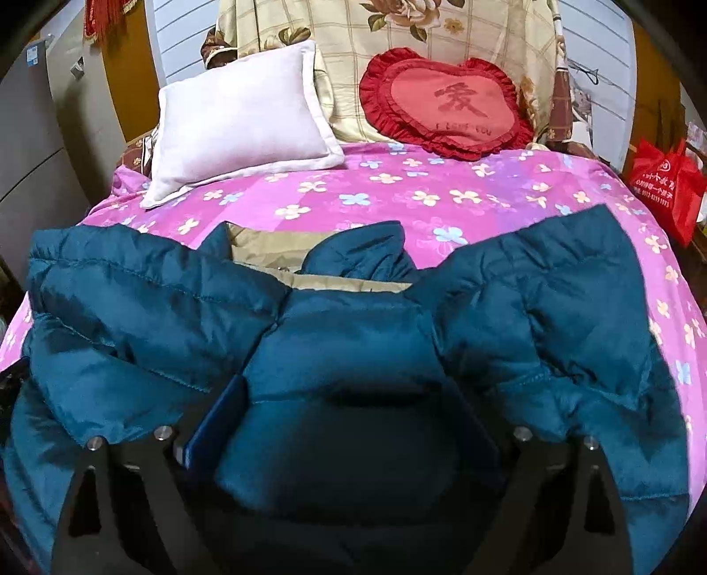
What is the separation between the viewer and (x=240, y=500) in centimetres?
6.5

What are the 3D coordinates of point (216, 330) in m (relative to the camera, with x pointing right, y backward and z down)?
(-0.061, -0.121, 0.014)

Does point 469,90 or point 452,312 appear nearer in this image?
point 452,312

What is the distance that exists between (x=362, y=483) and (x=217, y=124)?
59.0 centimetres

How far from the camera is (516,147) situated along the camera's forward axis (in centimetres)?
50.0

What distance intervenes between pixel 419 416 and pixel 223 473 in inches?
3.11

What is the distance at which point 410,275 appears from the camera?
185 mm

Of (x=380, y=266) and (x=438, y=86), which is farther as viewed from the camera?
(x=438, y=86)

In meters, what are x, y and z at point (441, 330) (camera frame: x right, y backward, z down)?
(0.048, -0.124, 0.013)

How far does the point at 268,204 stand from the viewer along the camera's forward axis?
13.74 inches

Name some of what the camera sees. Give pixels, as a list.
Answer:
- puffy jacket (345, 336)

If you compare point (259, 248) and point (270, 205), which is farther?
point (270, 205)

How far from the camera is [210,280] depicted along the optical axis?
0.429 feet

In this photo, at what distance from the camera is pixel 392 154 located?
51.2cm

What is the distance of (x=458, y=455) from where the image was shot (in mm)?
81

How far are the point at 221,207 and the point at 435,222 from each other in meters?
0.306

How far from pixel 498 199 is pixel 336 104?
47.6 cm

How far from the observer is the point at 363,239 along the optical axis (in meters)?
0.185
